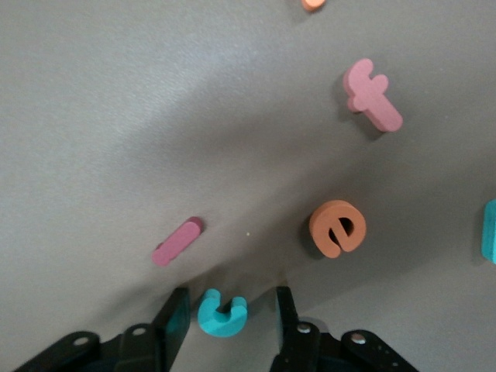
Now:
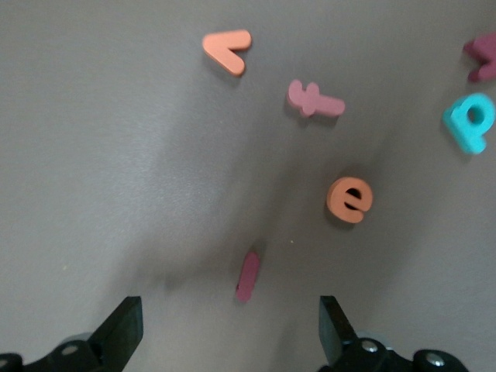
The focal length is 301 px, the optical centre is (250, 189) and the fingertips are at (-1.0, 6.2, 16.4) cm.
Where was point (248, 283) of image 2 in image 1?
[173, 249]
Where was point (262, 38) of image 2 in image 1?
out of view
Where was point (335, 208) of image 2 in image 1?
[315, 229]
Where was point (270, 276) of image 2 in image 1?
[203, 255]
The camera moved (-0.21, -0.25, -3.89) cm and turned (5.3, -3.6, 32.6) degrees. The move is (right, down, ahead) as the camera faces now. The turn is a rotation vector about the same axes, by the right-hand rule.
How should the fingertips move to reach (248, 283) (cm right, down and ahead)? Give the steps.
In image 1: (173, 249)
Lens distortion: small
With the camera's turn undone = (173, 249) rotated by (-5.3, 3.6, -32.6) degrees = (243, 304)
Disparity in y = 304 - 283 = 21 px
Pixels from centre = 304 - 189 = 115 px
Depth = (focal length * move down - pixels from centre * move ahead) / disparity = (301 * (-0.25) - 115 * (-3.89)) / 21 = (-75.25 - (-447.35)) / 21 = 372.1 / 21 = 17.7 cm
Right of the camera = (x - centre x) * depth / focal length = (248 - 250) * 17.7 / 301 = -0.1 cm
Down from the camera = (y - centre y) * depth / focal length = (283 - 189) * 17.7 / 301 = 5.5 cm
From the fingertips = (right, down, depth) - fingertips = (-0.1, 5.5, 17.7) - (-1.0, 6.2, 16.4) = (0.9, -0.7, 1.3) cm
Between the fingers? maybe
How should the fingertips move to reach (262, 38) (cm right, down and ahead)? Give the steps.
In image 1: out of view, so can't triangulate
Estimated depth ~ 16.7 cm
Right of the camera = (x - centre x) * depth / focal length = (262 - 250) * 16.7 / 301 = 0.7 cm
Down from the camera = (y - centre y) * depth / focal length = (38 - 189) * 16.7 / 301 = -8.4 cm
From the fingertips = (right, down, depth) - fingertips = (0.7, -8.4, 16.7) - (-1.0, 6.2, 16.4) = (1.7, -14.6, 0.3) cm
Between the fingers? no
